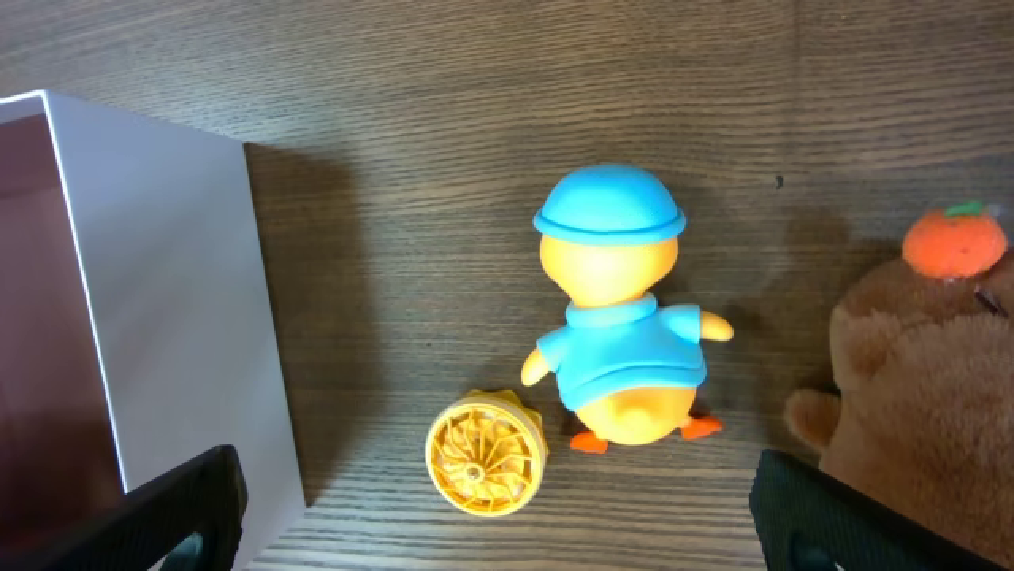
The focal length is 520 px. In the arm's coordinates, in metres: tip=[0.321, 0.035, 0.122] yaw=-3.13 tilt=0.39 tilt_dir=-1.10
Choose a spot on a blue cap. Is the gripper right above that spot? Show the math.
Blue cap: pixel (610, 206)
Going straight down, the gripper lands at: (552, 355)
Gap right in the image: about 0.020 m
Gap up in the image: about 0.055 m
Image right, in the arm's axes = (cos(yaw), sin(yaw)) = (cos(-3.13), sin(-3.13)) = (-1.000, -0.012)
Image up, in the arm's axes = (-sin(yaw), cos(yaw)) = (0.012, -1.000)
Move = gap right * image right + gap up * image up = 0.020 * (-1.000, -0.012) + 0.055 * (0.012, -1.000) = (-0.019, -0.055) m
Goal = tip + move = (0.321, 0.035) + (-0.019, -0.055) = (0.302, -0.020) m
Distance to move = sqrt((-0.019)^2 + (-0.055)^2) = 0.058 m
Lined up (within 0.02 m)? 0.058 >= 0.02, so no
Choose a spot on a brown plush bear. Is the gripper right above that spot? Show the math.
Brown plush bear: pixel (910, 436)
Going straight down, the gripper lands at: (552, 355)
Gap right in the image: about 0.106 m
Gap up in the image: about -0.012 m
Image right, in the arm's axes = (cos(yaw), sin(yaw)) = (cos(-3.13), sin(-3.13)) = (-1.000, -0.012)
Image up, in the arm's axes = (-sin(yaw), cos(yaw)) = (0.012, -1.000)
Move = gap right * image right + gap up * image up = 0.106 * (-1.000, -0.012) + (-0.012) * (0.012, -1.000) = (-0.106, 0.011) m
Goal = tip + move = (0.321, 0.035) + (-0.106, 0.011) = (0.215, 0.046) m
Distance to move = sqrt((-0.106)^2 + 0.011^2) = 0.107 m
Lined up (within 0.02 m)? 0.107 >= 0.02, so no
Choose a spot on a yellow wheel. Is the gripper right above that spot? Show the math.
Yellow wheel: pixel (487, 451)
Going straight down, the gripper lands at: (552, 355)
Gap right in the image: about -0.028 m
Gap up in the image: about -0.044 m
Image right, in the arm's axes = (cos(yaw), sin(yaw)) = (cos(-3.13), sin(-3.13)) = (-1.000, -0.012)
Image up, in the arm's axes = (-sin(yaw), cos(yaw)) = (0.012, -1.000)
Move = gap right * image right + gap up * image up = -0.028 * (-1.000, -0.012) + (-0.044) * (0.012, -1.000) = (0.027, 0.044) m
Goal = tip + move = (0.321, 0.035) + (0.027, 0.044) = (0.348, 0.079) m
Distance to move = sqrt(0.027^2 + 0.044^2) = 0.052 m
Lined up (within 0.02 m)? 0.052 >= 0.02, so no
